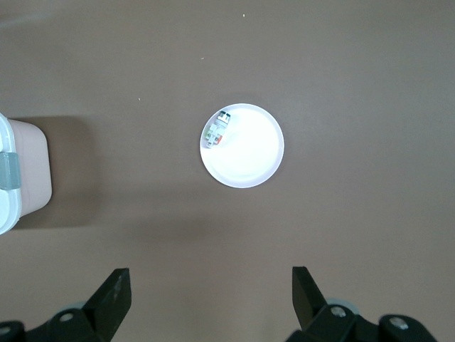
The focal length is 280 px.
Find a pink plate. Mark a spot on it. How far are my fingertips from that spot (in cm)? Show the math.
Where the fingertips would meet: at (211, 272), depth: about 16.4 cm
Pink plate: at (249, 153), depth: about 62.0 cm
Forward = object depth - fingertip depth = 62.0 - 16.4 = 45.6 cm
Right of the fingertips: about 5.6 cm
Down from the fingertips: about -10.1 cm
Distance = sqrt(forward^2 + right^2 + down^2) = sqrt(45.6^2 + 5.6^2 + (-10.1)^2) = 47.0 cm
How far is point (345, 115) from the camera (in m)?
0.61
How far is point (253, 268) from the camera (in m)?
0.65
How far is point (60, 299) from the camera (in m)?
0.66
